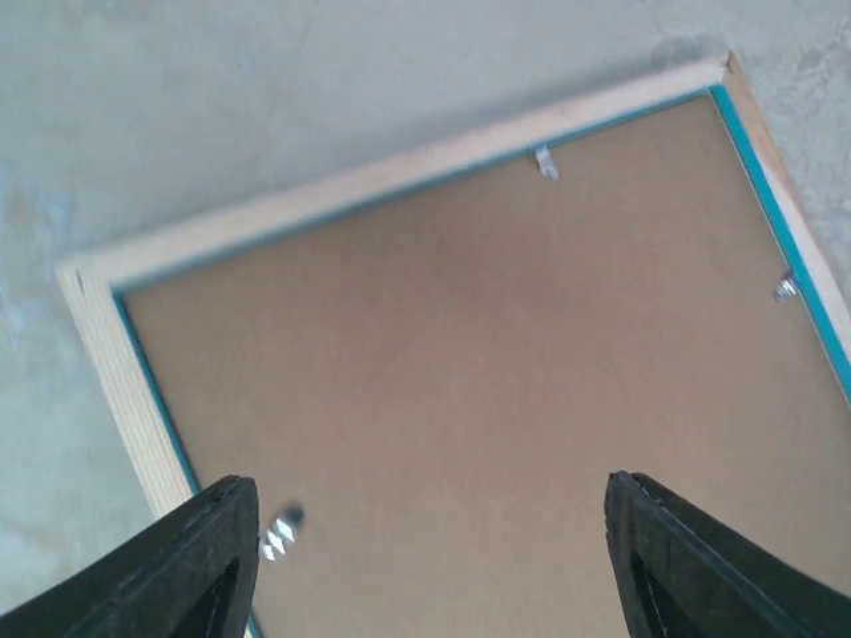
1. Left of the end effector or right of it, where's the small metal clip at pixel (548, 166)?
right
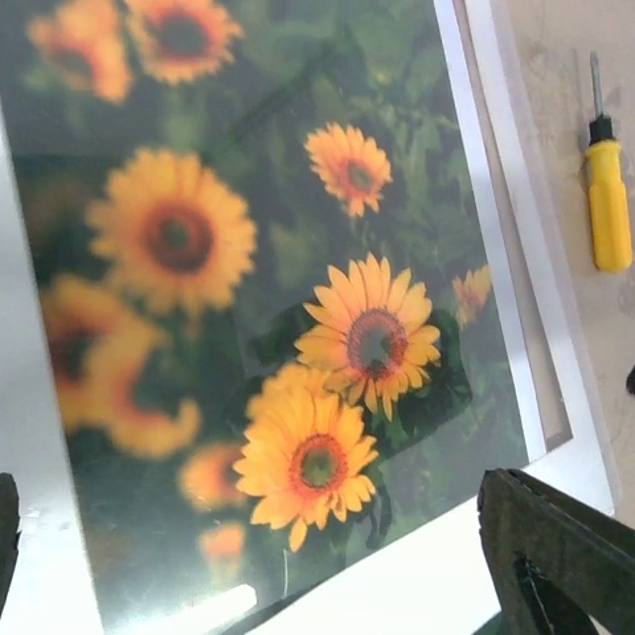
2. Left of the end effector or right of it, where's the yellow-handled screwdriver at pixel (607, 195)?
right
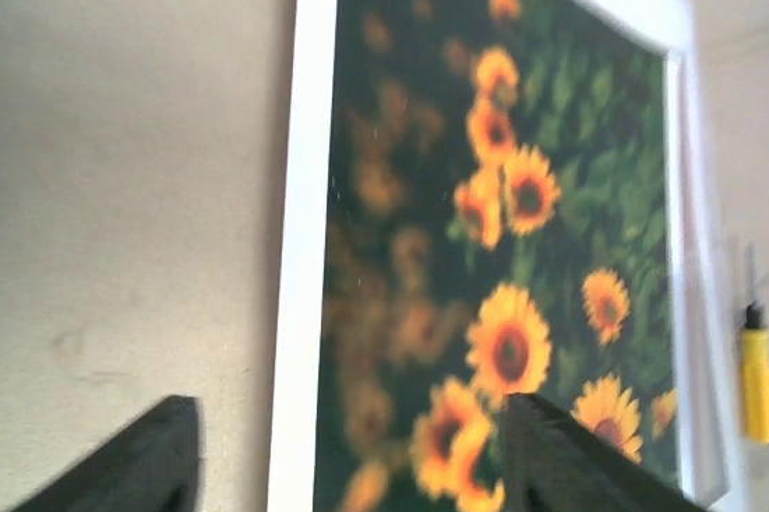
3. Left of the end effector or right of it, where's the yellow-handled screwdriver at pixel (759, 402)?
right
